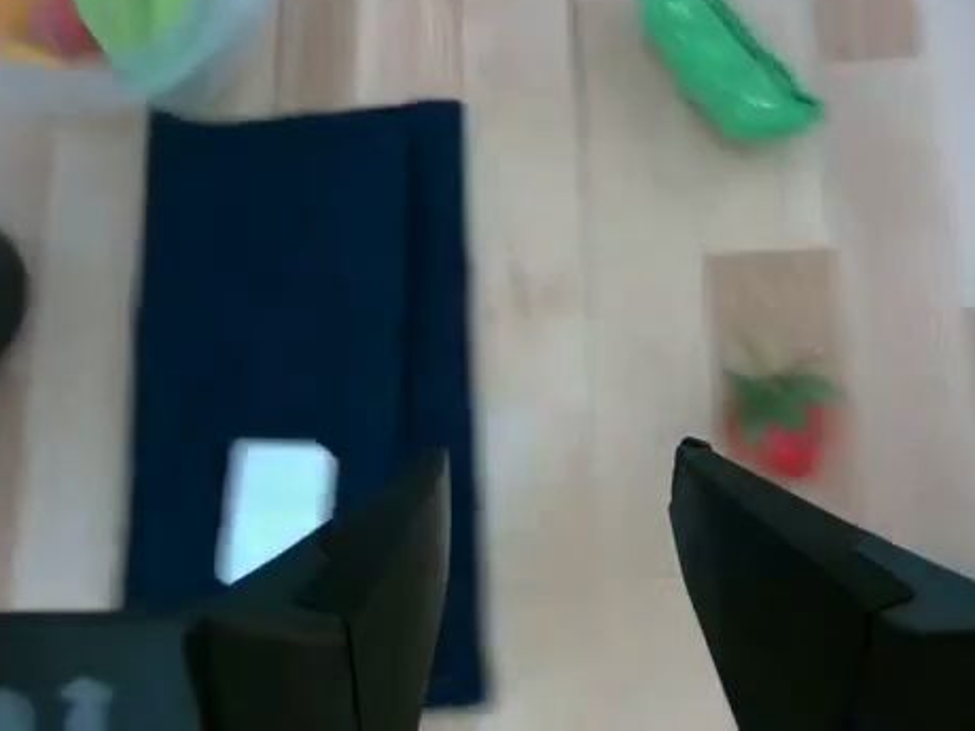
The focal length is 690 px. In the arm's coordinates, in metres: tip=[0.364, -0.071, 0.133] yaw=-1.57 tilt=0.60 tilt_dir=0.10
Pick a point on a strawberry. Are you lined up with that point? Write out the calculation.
Strawberry: pixel (781, 418)
Spot straight below the gripper: (550, 505)
Gap right in the image ≈ 0.073 m
Gap up in the image ≈ 0.025 m
Image right, in the arm's axes = (cos(yaw), sin(yaw)) = (cos(-1.57), sin(-1.57)) = (0.001, -1.000)
Image up, in the arm's axes = (-sin(yaw), cos(yaw)) = (1.000, 0.001)
Move = gap right · image right + gap up · image up = 0.073 · (0.001, -1.000) + 0.025 · (1.000, 0.001) = (0.025, -0.073) m
Target = tip + move = (0.364, -0.071) + (0.025, -0.073) = (0.389, -0.144) m
Distance to move = √(0.025² + (-0.073)²) = 0.077 m
Lined up (within 0.02 m)? 0.077 ≥ 0.02, so no
